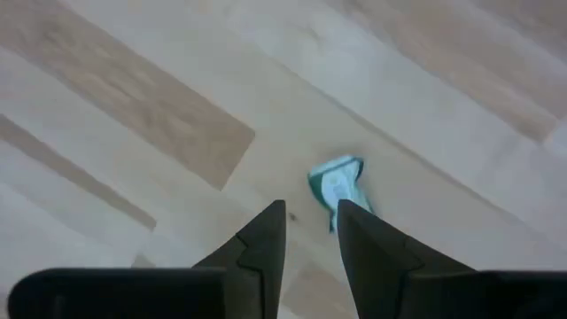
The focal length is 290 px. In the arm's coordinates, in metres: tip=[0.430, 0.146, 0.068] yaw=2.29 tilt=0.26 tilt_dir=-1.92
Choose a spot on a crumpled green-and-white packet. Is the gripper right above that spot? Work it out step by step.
Crumpled green-and-white packet: at (337, 188)
Going straight down, the gripper lands at: (316, 177)
Error right in the image ≈ 0.014 m
Error up in the image ≈ -0.005 m
Image right, in the arm's axes = (cos(yaw), sin(yaw)) = (cos(2.29), sin(2.29)) = (-0.659, 0.752)
Image up, in the arm's axes = (-sin(yaw), cos(yaw)) = (-0.752, -0.659)
Move = error right × image right + error up × image up = 0.014 × (-0.659, 0.752) + (-0.005) × (-0.752, -0.659) = (-0.005, 0.014) m
New position = tip + move = (0.430, 0.146) + (-0.005, 0.014) = (0.425, 0.160) m
Distance to move = √((-0.005)² + 0.014²) = 0.015 m
Lined up (within 0.02 m)? 0.015 < 0.02, so yes
